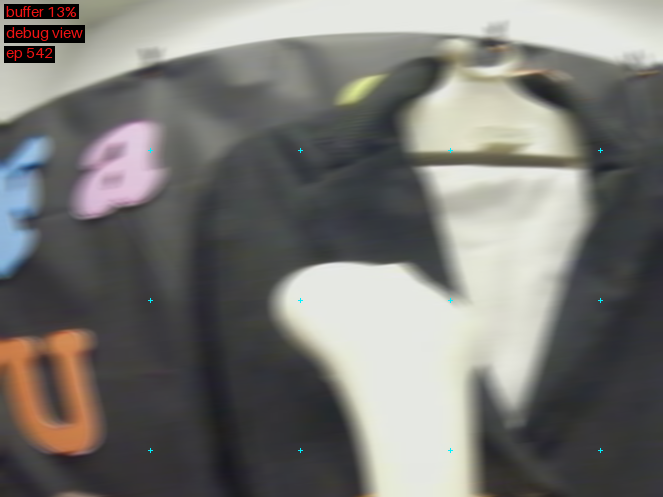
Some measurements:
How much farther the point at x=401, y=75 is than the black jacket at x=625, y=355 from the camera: 0.104 meters.
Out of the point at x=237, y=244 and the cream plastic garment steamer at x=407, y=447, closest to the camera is the cream plastic garment steamer at x=407, y=447.
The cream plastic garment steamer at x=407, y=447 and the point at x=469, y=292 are 0.142 meters apart.
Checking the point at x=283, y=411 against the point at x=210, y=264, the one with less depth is the point at x=283, y=411.
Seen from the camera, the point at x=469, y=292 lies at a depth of 0.225 meters.
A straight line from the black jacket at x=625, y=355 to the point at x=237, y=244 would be 0.256 meters long.
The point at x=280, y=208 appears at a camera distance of 0.249 meters.
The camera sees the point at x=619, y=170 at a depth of 0.224 meters.
